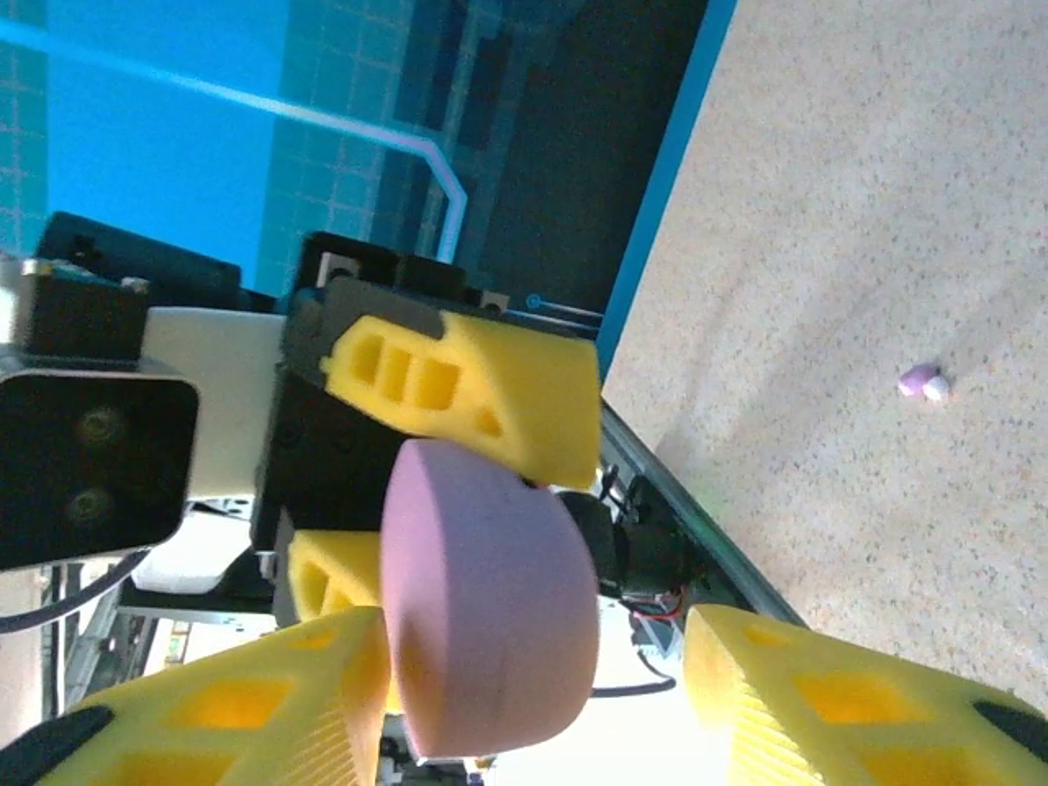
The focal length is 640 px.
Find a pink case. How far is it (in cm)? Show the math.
Pixel: (488, 582)
Edge pixels: (489, 460), (489, 752)
Size in the image = 752 - 460 = 292 px
Real size ~ 4.2 cm
Distance = focal length * real size / size in the image = 640 * 4.2 / 292 = 9.2 cm
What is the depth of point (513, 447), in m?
0.107
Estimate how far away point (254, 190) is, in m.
0.655
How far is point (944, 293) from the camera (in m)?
0.383
